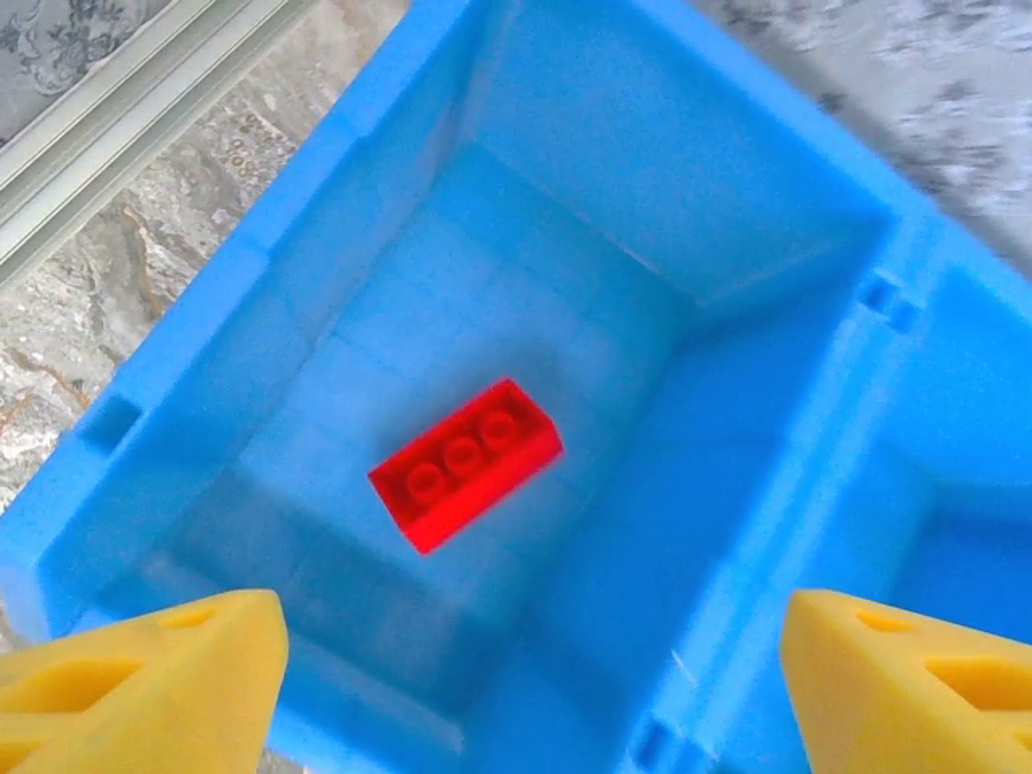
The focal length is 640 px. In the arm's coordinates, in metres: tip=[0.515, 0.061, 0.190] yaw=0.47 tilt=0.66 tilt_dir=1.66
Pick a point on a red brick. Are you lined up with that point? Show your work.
Red brick: pixel (468, 463)
Spot straight below the gripper: (428, 546)
Offset right in the image ≈ 0.012 m
Offset up in the image ≈ 0.029 m
Image right, in the arm's axes = (cos(yaw), sin(yaw)) = (cos(0.47), sin(0.47)) = (0.892, 0.453)
Image up, in the arm's axes = (-sin(yaw), cos(yaw)) = (-0.453, 0.892)
Move = offset right * image right + offset up * image up = 0.012 * (0.892, 0.453) + 0.029 * (-0.453, 0.892) = (-0.002, 0.031) m
New position = tip + move = (0.515, 0.061) + (-0.002, 0.031) = (0.513, 0.092) m
Distance to move = sqrt((-0.002)^2 + 0.031^2) = 0.031 m
Lined up (within 0.02 m)? 0.031 >= 0.02, so no
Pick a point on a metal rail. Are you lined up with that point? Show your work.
Metal rail: pixel (129, 97)
Spot straight below the gripper: (428, 546)
Offset right in the image ≈ -0.128 m
Offset up in the image ≈ 0.187 m
Image right, in the arm's axes = (cos(yaw), sin(yaw)) = (cos(0.47), sin(0.47)) = (0.892, 0.453)
Image up, in the arm's axes = (-sin(yaw), cos(yaw)) = (-0.453, 0.892)
Move = offset right * image right + offset up * image up = -0.128 * (0.892, 0.453) + 0.187 * (-0.453, 0.892) = (-0.199, 0.109) m
New position = tip + move = (0.515, 0.061) + (-0.199, 0.109) = (0.316, 0.170) m
Distance to move = sqrt((-0.199)^2 + 0.109^2) = 0.227 m
Lined up (within 0.02 m)? 0.227 >= 0.02, so no
